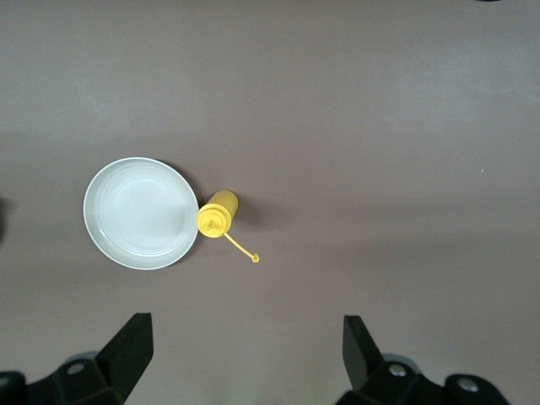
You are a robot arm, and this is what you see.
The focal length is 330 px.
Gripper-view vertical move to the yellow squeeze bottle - up
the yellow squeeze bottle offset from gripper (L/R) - 0.06m left
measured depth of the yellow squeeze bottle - 0.43m
